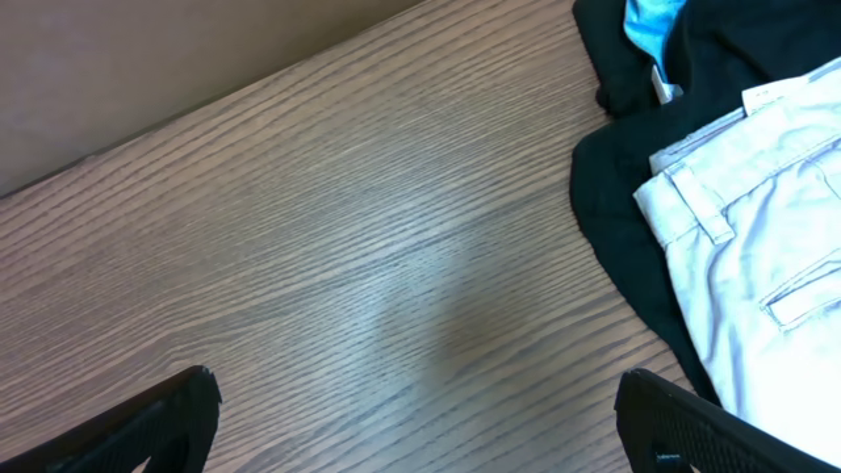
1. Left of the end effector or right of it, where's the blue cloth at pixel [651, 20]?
Right.
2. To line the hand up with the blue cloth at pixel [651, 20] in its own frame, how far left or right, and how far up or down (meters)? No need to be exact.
Right: 0.15 meters, up: 0.08 meters.
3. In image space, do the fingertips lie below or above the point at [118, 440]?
Above.
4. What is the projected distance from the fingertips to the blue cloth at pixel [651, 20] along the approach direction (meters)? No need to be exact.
~0.24 meters.
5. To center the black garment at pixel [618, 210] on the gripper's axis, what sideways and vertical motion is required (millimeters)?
Right: 135 millimeters, down: 33 millimeters.
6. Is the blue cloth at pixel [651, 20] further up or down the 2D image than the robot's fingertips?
Up.
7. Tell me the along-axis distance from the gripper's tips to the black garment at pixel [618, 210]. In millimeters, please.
~198 millimeters.
